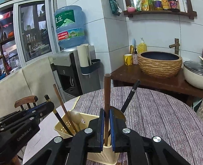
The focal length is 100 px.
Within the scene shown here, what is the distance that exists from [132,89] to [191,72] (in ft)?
1.805

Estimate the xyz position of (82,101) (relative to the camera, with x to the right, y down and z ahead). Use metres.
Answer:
(-0.103, 0.104, 0.534)

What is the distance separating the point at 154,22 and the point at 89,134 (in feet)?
3.559

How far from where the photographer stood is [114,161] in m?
0.205

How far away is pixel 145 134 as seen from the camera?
28.9 cm

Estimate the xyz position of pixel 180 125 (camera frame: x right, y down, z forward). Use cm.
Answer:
(30.5, 16.6, 26.8)

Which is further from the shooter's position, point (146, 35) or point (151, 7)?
point (146, 35)

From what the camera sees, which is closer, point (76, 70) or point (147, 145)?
point (147, 145)

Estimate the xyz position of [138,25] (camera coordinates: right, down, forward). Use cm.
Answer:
(38.9, -61.1, 87.8)

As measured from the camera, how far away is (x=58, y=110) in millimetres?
486

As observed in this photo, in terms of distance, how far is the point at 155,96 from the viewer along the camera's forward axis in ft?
1.527

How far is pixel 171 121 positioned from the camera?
300mm

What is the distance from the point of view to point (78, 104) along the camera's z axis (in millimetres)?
516

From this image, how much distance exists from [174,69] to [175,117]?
0.378 metres

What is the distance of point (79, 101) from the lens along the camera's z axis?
0.539m

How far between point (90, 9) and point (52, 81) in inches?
31.52

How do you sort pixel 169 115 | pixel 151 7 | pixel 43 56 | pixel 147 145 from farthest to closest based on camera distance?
pixel 43 56, pixel 151 7, pixel 169 115, pixel 147 145

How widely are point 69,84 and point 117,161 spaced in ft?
2.907

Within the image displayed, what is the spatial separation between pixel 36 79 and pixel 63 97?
0.381 metres

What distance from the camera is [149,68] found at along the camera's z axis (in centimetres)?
62.0

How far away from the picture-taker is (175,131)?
258 millimetres

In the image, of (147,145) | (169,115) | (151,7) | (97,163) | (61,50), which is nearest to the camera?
(147,145)

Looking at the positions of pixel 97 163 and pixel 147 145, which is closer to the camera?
pixel 147 145
